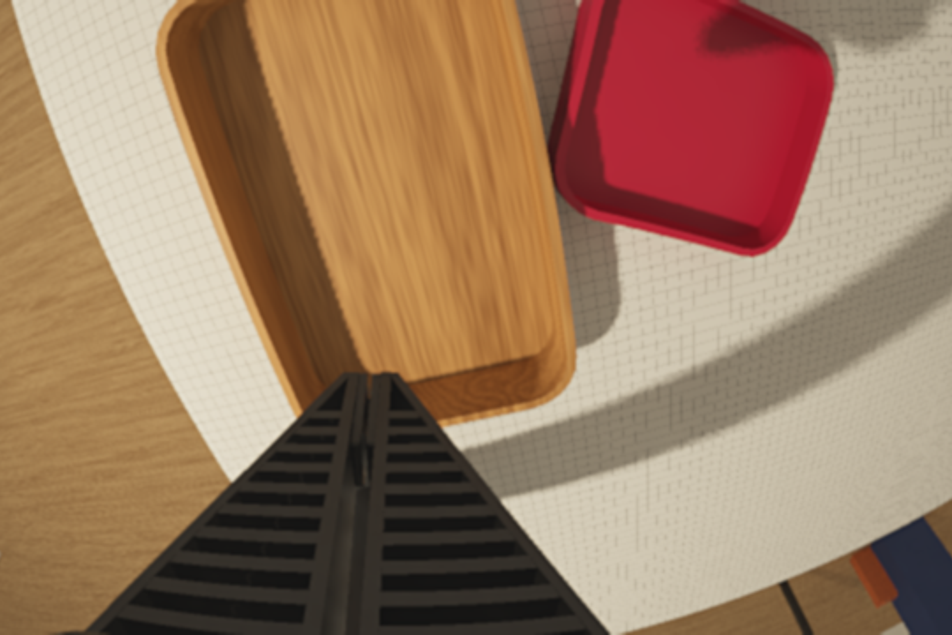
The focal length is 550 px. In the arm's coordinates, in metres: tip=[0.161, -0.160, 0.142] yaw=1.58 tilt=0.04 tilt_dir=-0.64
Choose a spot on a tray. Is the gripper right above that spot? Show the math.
Tray: pixel (379, 193)
Where the gripper would land: (400, 181)
Gap right in the picture ≈ -0.012 m
Gap up in the picture ≈ -0.008 m
Picture right, in the arm's axes = (cos(yaw), sin(yaw)) = (cos(1.58), sin(1.58)) = (-0.009, 1.000)
Picture up, in the arm's axes = (-sin(yaw), cos(yaw)) = (-1.000, -0.009)
Move = gap right × picture right + gap up × picture up = -0.012 × (-0.009, 1.000) + (-0.008) × (-1.000, -0.009) = (0.008, -0.012) m
New position = tip + move = (0.161, -0.160) + (0.008, -0.012) = (0.169, -0.172) m
Length of the move = √(0.008² + (-0.012)²) = 0.014 m
Lined up (within 0.02 m)? 0.014 < 0.02, so yes
